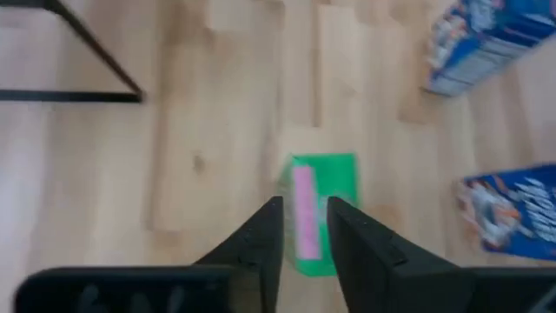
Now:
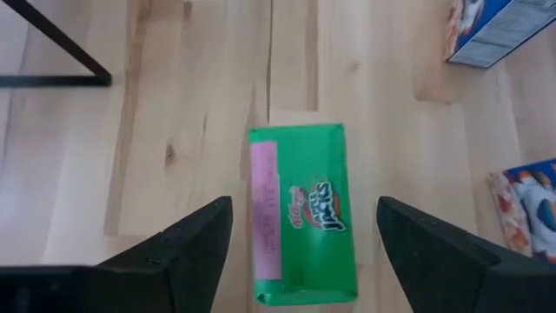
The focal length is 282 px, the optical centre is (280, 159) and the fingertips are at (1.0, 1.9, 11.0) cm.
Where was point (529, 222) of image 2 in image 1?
[477, 218]
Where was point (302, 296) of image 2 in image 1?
[330, 270]
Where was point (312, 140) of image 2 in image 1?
[336, 165]
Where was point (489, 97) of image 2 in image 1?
[454, 120]
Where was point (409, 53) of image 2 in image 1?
[393, 80]
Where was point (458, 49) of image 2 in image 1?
[431, 81]
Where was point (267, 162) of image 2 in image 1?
[305, 181]
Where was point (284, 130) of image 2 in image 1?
[317, 158]
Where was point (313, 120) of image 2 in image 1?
[317, 135]
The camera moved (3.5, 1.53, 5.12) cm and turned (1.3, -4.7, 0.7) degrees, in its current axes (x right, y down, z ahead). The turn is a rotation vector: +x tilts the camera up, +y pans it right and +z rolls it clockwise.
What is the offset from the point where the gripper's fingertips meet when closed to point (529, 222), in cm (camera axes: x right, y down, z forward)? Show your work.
Match in image 1: (477, 218)
Lens distortion: small, but the shift is too small to rely on once the turn is undone
Depth ~ 20.2 cm
Right of the camera ~ 18.1 cm
Down from the camera ~ 4.6 cm
Offset = (right, down, depth) - fingertips = (18.1, 4.6, 20.2) - (1.0, 1.9, 11.0) = (17.1, 2.7, 9.2) cm
Between the fingers? no
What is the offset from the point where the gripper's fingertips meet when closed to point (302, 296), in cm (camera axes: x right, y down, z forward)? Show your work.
Match in image 1: (330, 270)
Lens distortion: small
With the camera's turn undone = (330, 270) rotated by (-1.3, 4.7, -0.7) degrees = (356, 279)
Shift in x = 356 - 302 = 54 px
Pixels from centre = 356 - 280 = 76 px
Depth = (focal length * move right - pixels from centre * move ahead) / shift = (282 * 3.5 - 76 * 5.12) / 54 = (987 - 389.12) / 54 = 597.88 / 54 = 11.1 cm
Right of the camera = (x - centre x) * depth / focal length = (302 - 280) * 11.1 / 282 = 0.9 cm
Down from the camera = (y - centre y) * depth / focal length = (296 - 159) * 11.1 / 282 = 5.4 cm
Offset = (right, down, depth) - fingertips = (0.9, 5.4, 11.1) - (1.0, 1.9, 11.0) = (-0.1, 3.5, 0.1) cm
Between the fingers? no
